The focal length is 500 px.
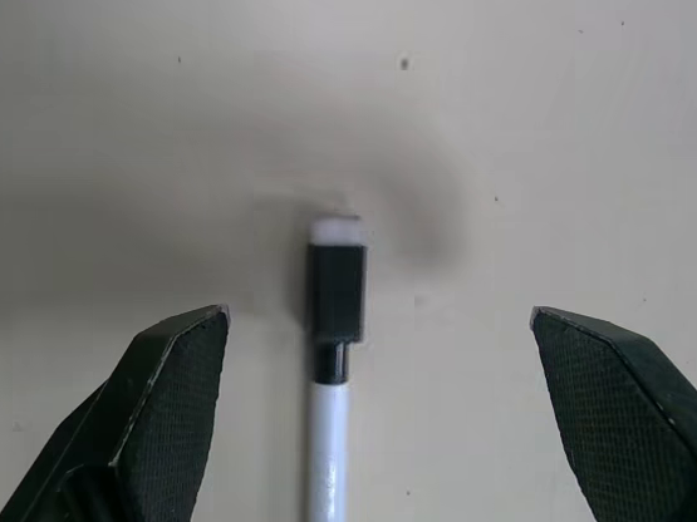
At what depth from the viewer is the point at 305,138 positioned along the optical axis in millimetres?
119

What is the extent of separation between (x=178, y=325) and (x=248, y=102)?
0.059 m

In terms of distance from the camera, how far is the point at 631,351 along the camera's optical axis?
0.244 feet

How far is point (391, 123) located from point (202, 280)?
0.195 ft

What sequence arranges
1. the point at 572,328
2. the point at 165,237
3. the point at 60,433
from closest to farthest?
1. the point at 60,433
2. the point at 572,328
3. the point at 165,237

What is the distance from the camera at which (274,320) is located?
4.70 inches

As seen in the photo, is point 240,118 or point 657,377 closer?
point 657,377

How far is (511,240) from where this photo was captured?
13.1 cm

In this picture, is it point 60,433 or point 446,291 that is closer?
point 60,433

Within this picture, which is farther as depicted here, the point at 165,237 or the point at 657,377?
the point at 165,237

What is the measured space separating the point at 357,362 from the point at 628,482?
0.066 m

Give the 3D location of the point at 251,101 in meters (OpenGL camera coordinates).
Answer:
(-0.023, 0.037, -0.116)

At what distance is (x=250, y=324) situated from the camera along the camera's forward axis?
4.66 inches

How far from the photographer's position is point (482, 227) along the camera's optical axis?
0.424 feet

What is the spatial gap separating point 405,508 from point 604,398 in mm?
74

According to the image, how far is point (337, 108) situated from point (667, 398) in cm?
9.0

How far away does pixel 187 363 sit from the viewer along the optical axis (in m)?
0.078

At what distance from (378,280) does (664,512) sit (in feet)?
0.245

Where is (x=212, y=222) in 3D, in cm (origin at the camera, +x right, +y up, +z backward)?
(-3.2, 0.9, -11.5)

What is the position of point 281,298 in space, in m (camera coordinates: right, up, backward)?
(-0.016, -0.009, -0.119)

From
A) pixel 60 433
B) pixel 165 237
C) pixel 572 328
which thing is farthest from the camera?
pixel 165 237

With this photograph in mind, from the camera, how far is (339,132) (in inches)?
4.74

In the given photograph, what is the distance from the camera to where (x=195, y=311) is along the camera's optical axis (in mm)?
92
